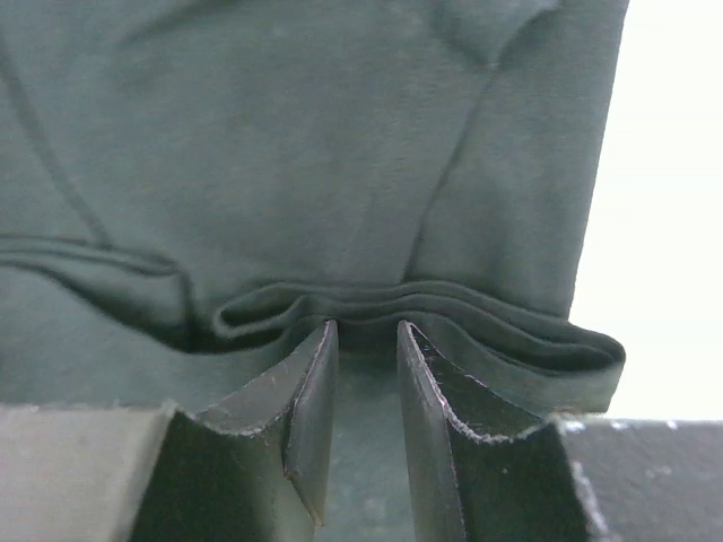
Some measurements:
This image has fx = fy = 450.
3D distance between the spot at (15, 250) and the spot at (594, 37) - 198 mm
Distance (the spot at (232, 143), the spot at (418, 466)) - 105 mm
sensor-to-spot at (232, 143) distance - 134 mm
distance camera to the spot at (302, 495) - 76 mm
